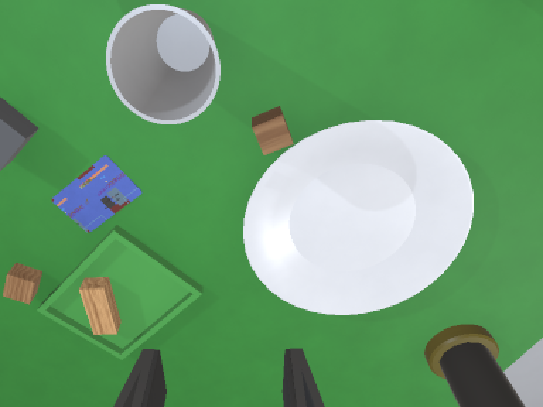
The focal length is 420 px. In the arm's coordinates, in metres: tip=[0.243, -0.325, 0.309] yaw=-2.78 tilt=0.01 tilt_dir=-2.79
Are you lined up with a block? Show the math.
Block: at (272, 130)
Going straight down, the gripper lands at: (237, 86)
Gap right in the picture ≈ 0.032 m
Gap up in the picture ≈ -0.032 m
Picture right, in the arm's axes = (cos(yaw), sin(yaw)) = (cos(-2.78), sin(-2.78)) = (-0.935, -0.354)
Picture up, in the arm's axes = (-sin(yaw), cos(yaw)) = (0.354, -0.935)
Move = gap right · picture right + gap up · picture up = 0.032 · (-0.935, -0.354) + (-0.032) · (0.354, -0.935) = (-0.041, 0.019) m
New position = tip + move = (0.243, -0.325) + (-0.041, 0.019) = (0.202, -0.306) m
Length of the move = √((-0.041)² + 0.019²) = 0.045 m
Lined up (within 0.02 m)? 0.045 ≥ 0.02, so no
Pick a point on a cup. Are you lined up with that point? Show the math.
Cup: at (163, 64)
Going straight down, the gripper lands at: (237, 86)
Gap right in the picture ≈ -0.064 m
Gap up in the picture ≈ 0.022 m
Picture right, in the arm's axes = (cos(yaw), sin(yaw)) = (cos(-2.78), sin(-2.78)) = (-0.935, -0.354)
Picture up, in the arm's axes = (-sin(yaw), cos(yaw)) = (0.354, -0.935)
Move = gap right · picture right + gap up · picture up = -0.064 · (-0.935, -0.354) + 0.022 · (0.354, -0.935) = (0.068, 0.002) m
New position = tip + move = (0.243, -0.325) + (0.068, 0.002) = (0.311, -0.323) m
Length of the move = √(0.068² + 0.002²) = 0.068 m
Lined up (within 0.02 m)? 0.068 ≥ 0.02, so no
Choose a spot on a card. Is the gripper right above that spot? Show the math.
Card: at (96, 194)
Going straight down, the gripper lands at: (237, 86)
Gap right in the picture ≈ -0.152 m
Gap up in the picture ≈ -0.109 m
Picture right, in the arm's axes = (cos(yaw), sin(yaw)) = (cos(-2.78), sin(-2.78)) = (-0.935, -0.354)
Picture up, in the arm's axes = (-sin(yaw), cos(yaw)) = (0.354, -0.935)
Move = gap right · picture right + gap up · picture up = -0.152 · (-0.935, -0.354) + (-0.109) · (0.354, -0.935) = (0.104, 0.156) m
New position = tip + move = (0.243, -0.325) + (0.104, 0.156) = (0.347, -0.169) m
Length of the move = √(0.104² + 0.156²) = 0.187 m
Lined up (within 0.02 m)? 0.187 ≥ 0.02, so no
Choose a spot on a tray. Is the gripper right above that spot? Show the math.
Tray: at (133, 287)
Going straight down, the gripper lands at: (237, 86)
Gap right in the picture ≈ -0.132 m
Gap up in the picture ≈ -0.237 m
Picture right, in the arm's axes = (cos(yaw), sin(yaw)) = (cos(-2.78), sin(-2.78)) = (-0.935, -0.354)
Picture up, in the arm's axes = (-sin(yaw), cos(yaw)) = (0.354, -0.935)
Move = gap right · picture right + gap up · picture up = -0.132 · (-0.935, -0.354) + (-0.237) · (0.354, -0.935) = (0.040, 0.268) m
New position = tip + move = (0.243, -0.325) + (0.040, 0.268) = (0.283, -0.057) m
Length of the move = √(0.040² + 0.268²) = 0.271 m
Lined up (within 0.02 m)? 0.271 ≥ 0.02, so no
